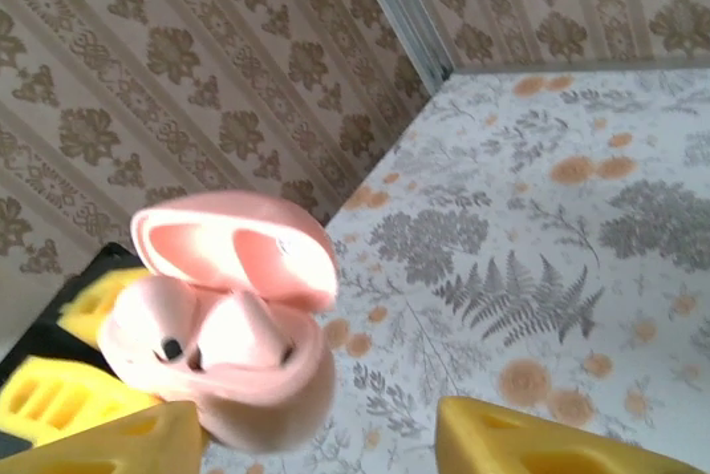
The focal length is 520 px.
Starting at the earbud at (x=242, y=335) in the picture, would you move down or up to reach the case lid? up
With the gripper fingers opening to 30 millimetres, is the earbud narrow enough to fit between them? yes
